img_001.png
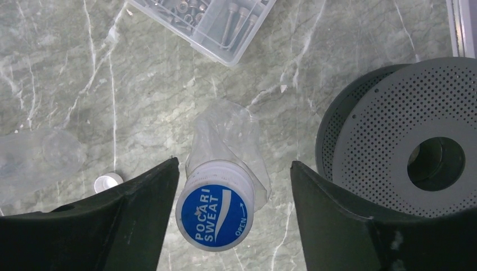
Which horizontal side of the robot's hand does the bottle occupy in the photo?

left

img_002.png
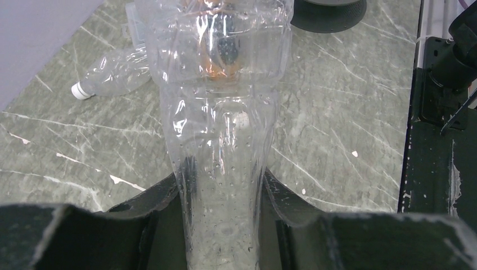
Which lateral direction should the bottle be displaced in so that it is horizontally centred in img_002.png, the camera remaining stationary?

right

